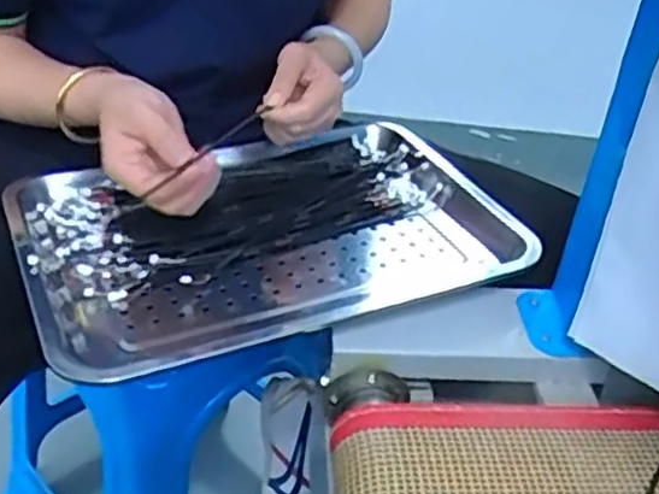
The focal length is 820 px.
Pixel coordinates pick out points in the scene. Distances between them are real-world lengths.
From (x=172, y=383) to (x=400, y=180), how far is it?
1.050ft

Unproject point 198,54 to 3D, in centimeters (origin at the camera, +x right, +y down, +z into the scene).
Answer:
(-12.2, -17.9, 76.6)

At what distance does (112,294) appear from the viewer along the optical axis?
0.635 m

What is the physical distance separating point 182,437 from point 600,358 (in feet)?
1.713

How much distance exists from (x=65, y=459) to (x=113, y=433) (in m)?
0.386

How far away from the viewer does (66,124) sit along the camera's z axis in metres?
0.690

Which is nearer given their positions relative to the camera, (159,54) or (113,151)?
(113,151)

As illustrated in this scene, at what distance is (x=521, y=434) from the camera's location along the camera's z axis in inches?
21.73

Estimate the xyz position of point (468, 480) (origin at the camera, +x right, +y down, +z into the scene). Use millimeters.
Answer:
(89, 150, 524)

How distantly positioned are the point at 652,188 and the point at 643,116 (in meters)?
0.052

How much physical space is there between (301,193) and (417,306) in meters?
0.172

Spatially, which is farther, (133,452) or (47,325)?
(133,452)

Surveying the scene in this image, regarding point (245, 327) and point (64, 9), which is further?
point (64, 9)

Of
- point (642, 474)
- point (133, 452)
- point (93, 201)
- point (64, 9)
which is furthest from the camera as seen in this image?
point (133, 452)

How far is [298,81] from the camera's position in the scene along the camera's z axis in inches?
29.38

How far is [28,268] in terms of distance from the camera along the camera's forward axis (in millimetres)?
629

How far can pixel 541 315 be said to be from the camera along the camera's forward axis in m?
0.641

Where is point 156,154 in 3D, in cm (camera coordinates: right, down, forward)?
(-12.7, -6.7, 60.3)

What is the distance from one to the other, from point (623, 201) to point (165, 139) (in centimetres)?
32.4

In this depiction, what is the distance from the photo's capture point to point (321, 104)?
29.37 inches

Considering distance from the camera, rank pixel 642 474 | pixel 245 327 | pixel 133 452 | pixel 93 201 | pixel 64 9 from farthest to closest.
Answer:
pixel 133 452 → pixel 64 9 → pixel 93 201 → pixel 245 327 → pixel 642 474

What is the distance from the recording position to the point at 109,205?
0.687m

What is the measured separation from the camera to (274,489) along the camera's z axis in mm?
995
